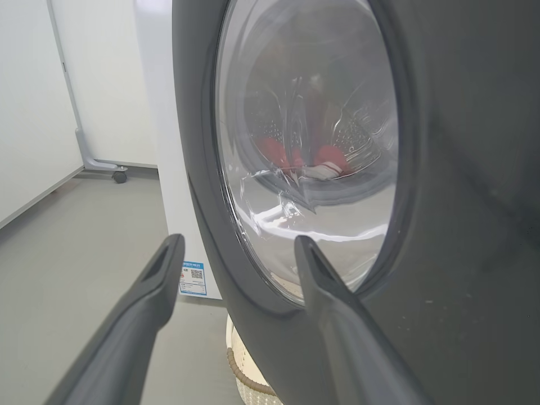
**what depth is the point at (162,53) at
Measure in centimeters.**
~36.2 centimeters

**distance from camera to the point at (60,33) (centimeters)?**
~84.6 centimeters

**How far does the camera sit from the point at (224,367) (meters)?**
~0.513 meters

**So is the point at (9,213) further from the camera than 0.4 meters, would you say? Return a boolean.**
true

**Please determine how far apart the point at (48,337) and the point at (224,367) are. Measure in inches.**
~14.4 inches

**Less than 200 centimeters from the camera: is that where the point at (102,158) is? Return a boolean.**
true

